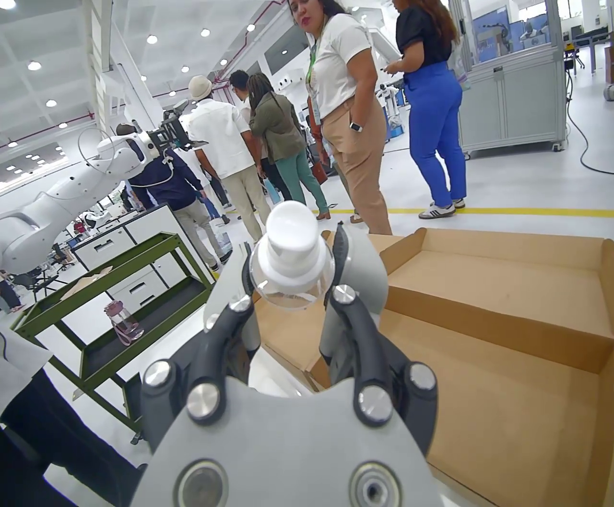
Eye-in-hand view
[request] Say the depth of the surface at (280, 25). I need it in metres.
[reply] 4.61 meters
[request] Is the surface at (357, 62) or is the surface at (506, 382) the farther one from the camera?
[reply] The surface at (357, 62)
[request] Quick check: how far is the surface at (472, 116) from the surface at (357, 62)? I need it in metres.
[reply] 2.03 meters
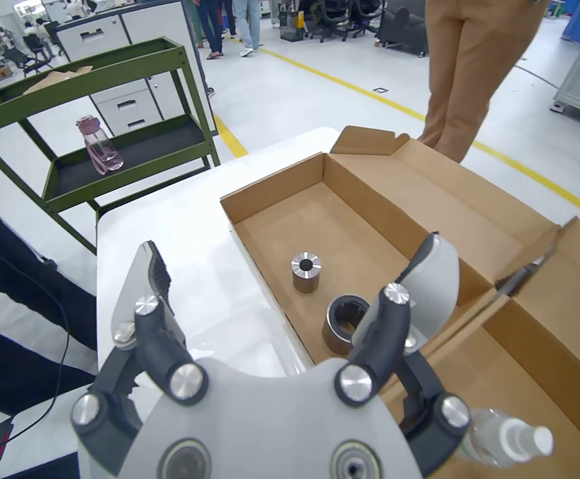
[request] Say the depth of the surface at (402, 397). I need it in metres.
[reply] 0.25 meters
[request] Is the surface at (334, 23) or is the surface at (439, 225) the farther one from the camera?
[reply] The surface at (334, 23)
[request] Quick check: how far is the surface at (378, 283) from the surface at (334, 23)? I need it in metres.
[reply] 4.57 meters
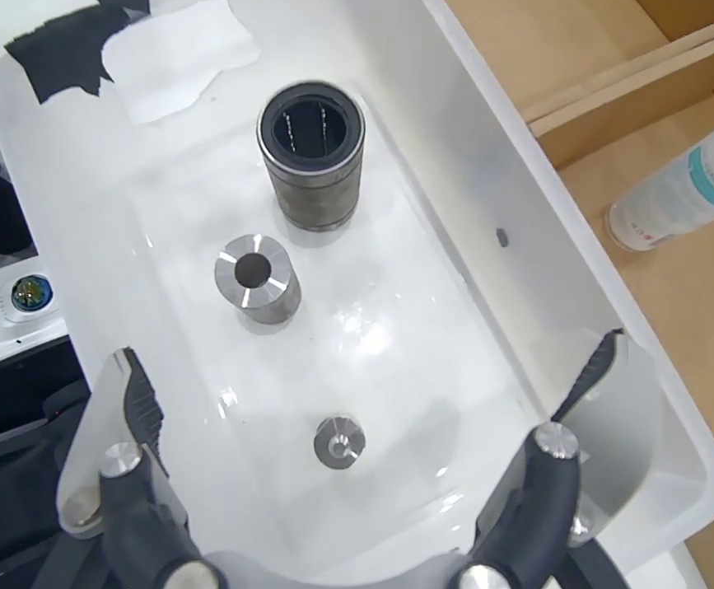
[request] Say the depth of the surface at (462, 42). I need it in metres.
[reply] 0.17 meters
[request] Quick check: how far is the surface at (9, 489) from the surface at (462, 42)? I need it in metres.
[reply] 0.69 meters
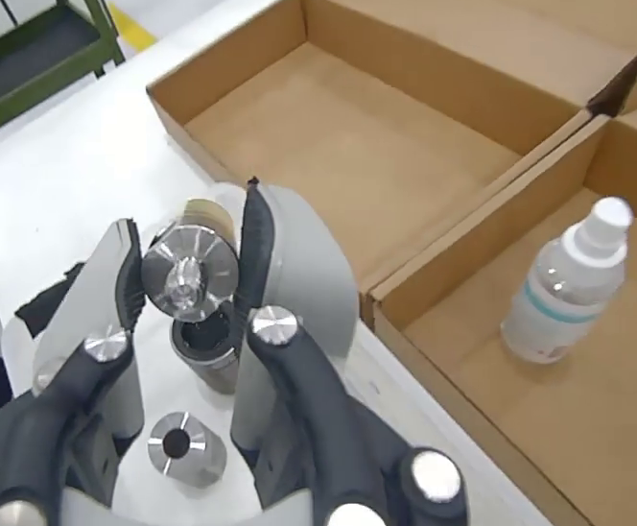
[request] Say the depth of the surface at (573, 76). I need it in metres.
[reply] 0.38 meters
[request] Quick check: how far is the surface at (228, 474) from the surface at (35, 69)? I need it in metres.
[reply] 1.06 meters
